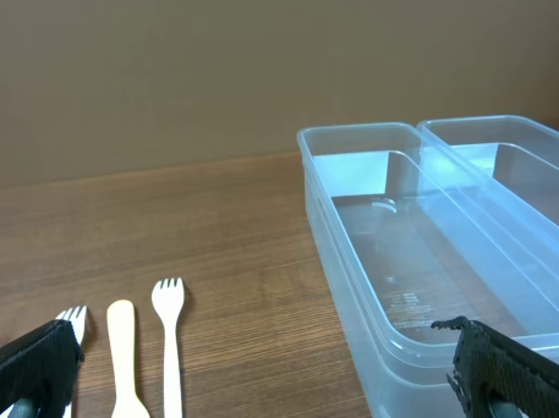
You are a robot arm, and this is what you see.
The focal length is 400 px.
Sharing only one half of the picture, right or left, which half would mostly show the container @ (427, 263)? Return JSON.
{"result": "right"}

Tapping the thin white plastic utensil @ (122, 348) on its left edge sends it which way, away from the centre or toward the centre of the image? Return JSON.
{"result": "toward the centre"}

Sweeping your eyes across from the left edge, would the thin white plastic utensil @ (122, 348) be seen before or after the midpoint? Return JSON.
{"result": "before"}

